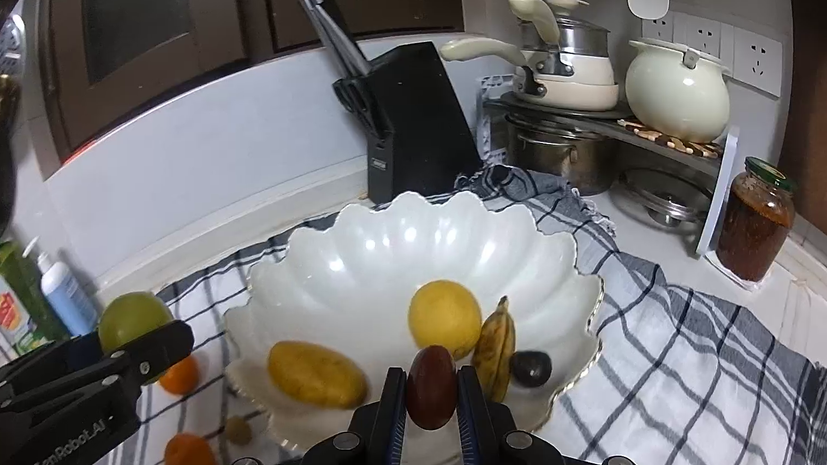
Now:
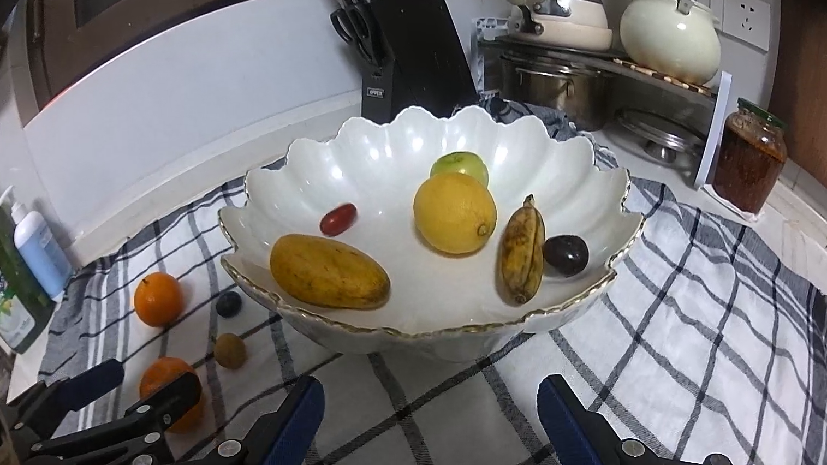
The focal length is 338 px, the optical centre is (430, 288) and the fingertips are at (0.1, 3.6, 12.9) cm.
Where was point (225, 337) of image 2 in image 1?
[232, 420]
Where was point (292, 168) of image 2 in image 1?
[293, 261]
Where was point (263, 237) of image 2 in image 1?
[264, 334]
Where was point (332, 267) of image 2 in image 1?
[317, 377]
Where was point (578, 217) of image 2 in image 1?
[550, 324]
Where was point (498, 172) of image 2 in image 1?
[485, 266]
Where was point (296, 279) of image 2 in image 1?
[288, 384]
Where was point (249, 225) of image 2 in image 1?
[251, 324]
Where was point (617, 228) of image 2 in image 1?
[580, 346]
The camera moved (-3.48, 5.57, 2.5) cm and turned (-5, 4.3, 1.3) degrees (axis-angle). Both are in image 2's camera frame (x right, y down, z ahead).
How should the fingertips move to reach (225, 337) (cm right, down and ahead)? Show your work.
In image 1: (232, 420)
Lens distortion: too large to triangulate
Depth ~ 18.4 cm
Right of the camera ~ -13.0 cm
Down from the camera ~ 3.1 cm
Offset = (right, down, depth) - fingertips = (-13.0, 3.1, 18.4) - (0.1, 3.6, 12.9) = (-13.1, -0.5, 5.5) cm
Between the fingers? no
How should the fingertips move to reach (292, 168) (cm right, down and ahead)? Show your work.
In image 1: (293, 261)
Lens distortion: too large to triangulate
Depth ~ 26.7 cm
Right of the camera ~ -12.2 cm
Down from the camera ~ -10.6 cm
Offset = (right, down, depth) - fingertips = (-12.2, -10.6, 26.7) - (0.1, 3.6, 12.9) = (-12.3, -14.2, 13.8) cm
Between the fingers? no
